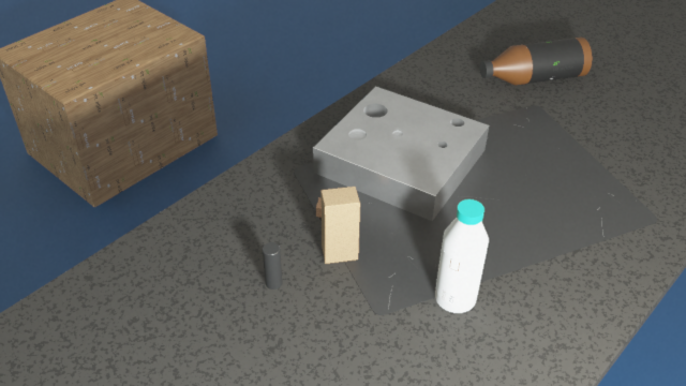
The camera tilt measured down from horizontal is 42 degrees.
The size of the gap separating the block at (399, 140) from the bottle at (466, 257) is 11 centimetres.
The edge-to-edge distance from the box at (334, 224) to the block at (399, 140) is 10 centimetres.
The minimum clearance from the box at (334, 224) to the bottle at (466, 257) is 11 centimetres.
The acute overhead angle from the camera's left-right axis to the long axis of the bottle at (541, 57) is 14 degrees.
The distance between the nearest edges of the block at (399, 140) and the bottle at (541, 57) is 16 centimetres.
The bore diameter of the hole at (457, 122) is 2 centimetres.
